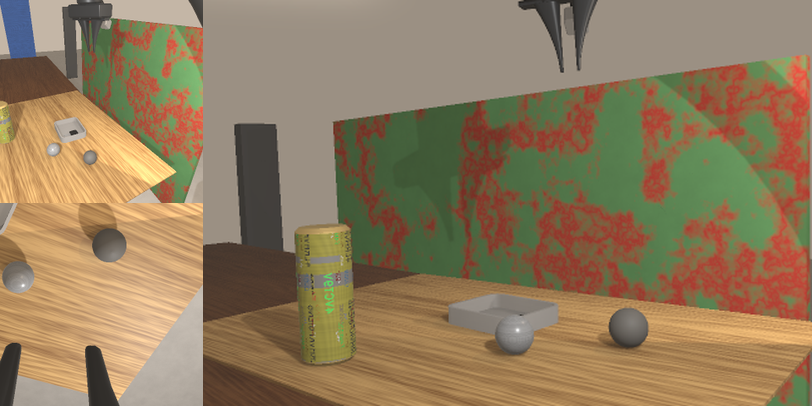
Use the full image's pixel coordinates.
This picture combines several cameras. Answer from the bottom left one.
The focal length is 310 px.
Check if the ball at (109, 245) is closer to camera than the point at (67, 405). (Y/N) -> Y.
Check if the point at (35, 360) is closer to camera than the point at (189, 206). (Y/N) -> N.
Check if the point at (85, 203) is closer to camera than the point at (141, 297). (Y/N) -> Y.
Check if the point at (89, 308) is closer to camera than the point at (107, 219). (Y/N) -> N.
What's the spatial distance between the ball at (109, 245) and the point at (141, 297)? Tell me briefly. -> 4.6 inches
Length of the straight line joining the point at (67, 405) and the point at (189, 206)? Tell me briefly. -> About 51.6 inches.
